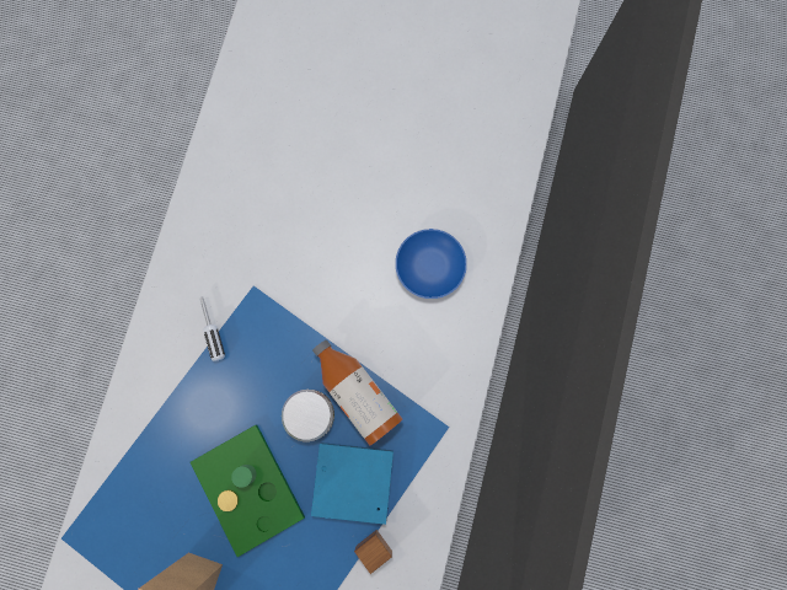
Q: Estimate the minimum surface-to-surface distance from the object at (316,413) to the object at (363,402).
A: 10 mm.
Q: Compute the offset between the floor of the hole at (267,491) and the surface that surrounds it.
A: 12 mm.
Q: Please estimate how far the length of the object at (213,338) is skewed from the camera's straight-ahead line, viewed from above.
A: 13°.
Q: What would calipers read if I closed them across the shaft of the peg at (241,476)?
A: 33 mm.
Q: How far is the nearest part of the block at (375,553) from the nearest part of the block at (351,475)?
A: 14 mm.
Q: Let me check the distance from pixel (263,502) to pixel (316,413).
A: 169 mm.
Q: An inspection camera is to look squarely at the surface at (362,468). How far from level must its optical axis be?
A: 90°.
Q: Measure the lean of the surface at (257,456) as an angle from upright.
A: 90°.
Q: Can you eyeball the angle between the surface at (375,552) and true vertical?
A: 90°.
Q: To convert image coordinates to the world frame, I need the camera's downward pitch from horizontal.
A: 81°.
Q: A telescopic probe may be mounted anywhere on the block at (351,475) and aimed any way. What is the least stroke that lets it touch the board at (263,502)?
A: 14 mm.
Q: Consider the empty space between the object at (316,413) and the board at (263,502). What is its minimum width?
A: 42 mm.
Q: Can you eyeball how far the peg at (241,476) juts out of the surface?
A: 32 mm.
